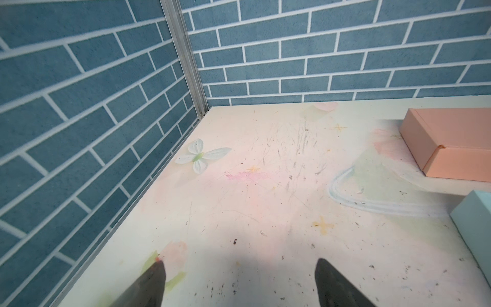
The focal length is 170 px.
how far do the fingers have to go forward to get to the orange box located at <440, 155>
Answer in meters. 0.138 m from the fingertips.
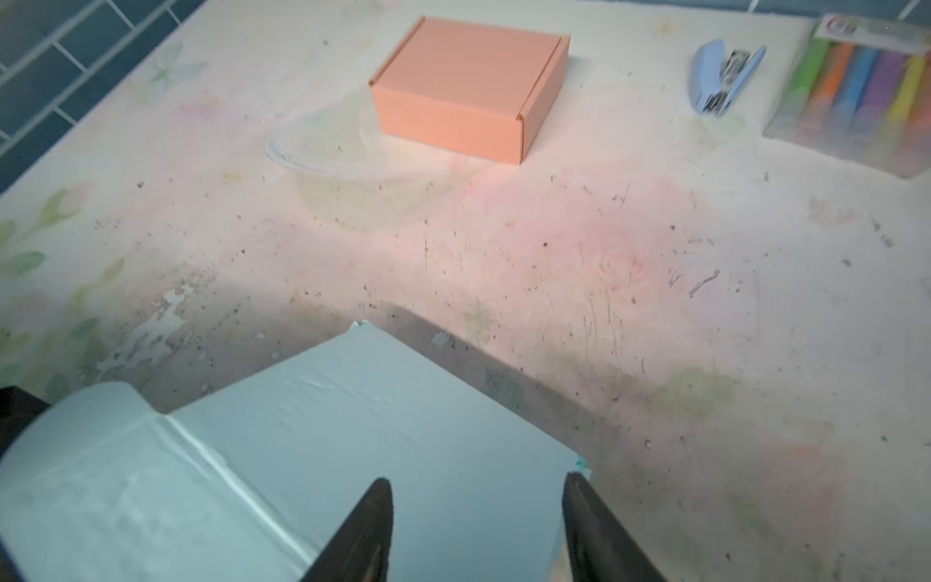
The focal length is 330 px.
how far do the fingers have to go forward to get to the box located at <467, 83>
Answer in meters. 0.269 m from the fingertips.
